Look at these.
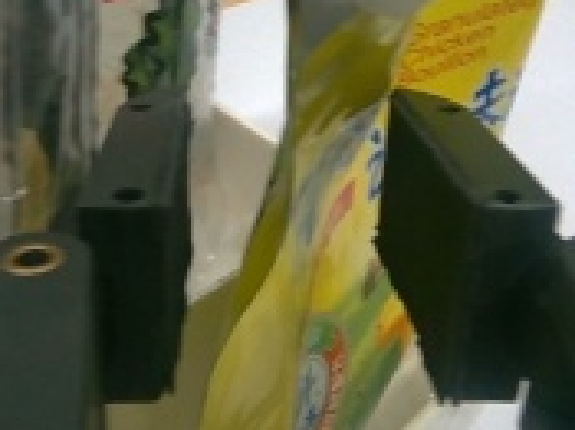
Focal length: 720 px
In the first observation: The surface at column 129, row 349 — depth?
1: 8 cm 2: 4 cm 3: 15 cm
1: 8 cm
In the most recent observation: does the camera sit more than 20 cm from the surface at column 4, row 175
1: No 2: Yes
1: No
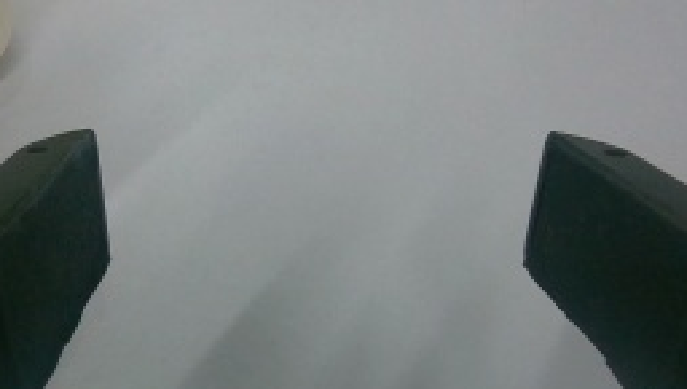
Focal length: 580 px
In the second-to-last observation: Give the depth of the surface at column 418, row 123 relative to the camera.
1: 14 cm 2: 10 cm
2: 10 cm
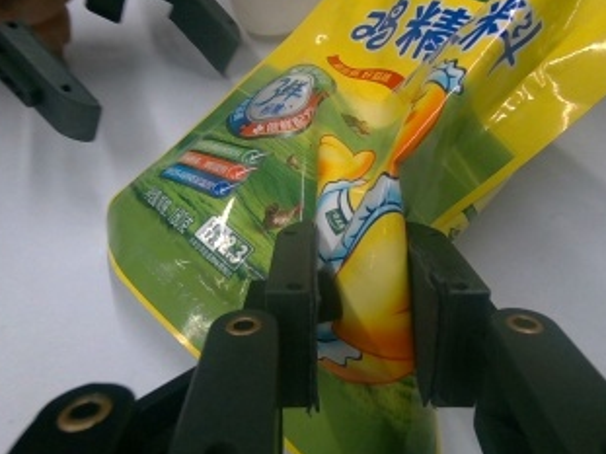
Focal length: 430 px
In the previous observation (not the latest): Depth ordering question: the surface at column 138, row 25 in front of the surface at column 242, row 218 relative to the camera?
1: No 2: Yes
1: No
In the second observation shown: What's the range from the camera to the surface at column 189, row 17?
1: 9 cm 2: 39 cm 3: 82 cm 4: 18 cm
4: 18 cm
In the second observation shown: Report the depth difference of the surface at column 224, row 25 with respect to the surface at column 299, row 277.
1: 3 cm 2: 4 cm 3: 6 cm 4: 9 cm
2: 4 cm
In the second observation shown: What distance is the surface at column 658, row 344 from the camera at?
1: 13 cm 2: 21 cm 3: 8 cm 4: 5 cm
3: 8 cm
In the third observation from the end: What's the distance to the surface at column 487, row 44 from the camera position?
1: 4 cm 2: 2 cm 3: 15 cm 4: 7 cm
3: 15 cm
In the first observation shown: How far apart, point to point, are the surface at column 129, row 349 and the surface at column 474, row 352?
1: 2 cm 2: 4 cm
2: 4 cm
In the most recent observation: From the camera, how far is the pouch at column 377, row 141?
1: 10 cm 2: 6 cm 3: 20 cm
1: 10 cm
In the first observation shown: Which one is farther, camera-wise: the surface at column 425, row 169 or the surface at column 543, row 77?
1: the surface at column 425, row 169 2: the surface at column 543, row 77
2: the surface at column 543, row 77
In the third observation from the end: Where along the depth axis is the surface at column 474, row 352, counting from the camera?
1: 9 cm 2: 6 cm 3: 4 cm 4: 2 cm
1: 9 cm
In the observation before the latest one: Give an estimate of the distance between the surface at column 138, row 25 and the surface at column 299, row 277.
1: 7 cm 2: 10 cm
2: 10 cm
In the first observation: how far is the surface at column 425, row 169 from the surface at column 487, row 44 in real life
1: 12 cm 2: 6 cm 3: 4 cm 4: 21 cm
2: 6 cm
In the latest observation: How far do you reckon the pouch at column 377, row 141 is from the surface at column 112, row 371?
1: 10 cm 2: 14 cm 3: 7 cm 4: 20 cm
1: 10 cm
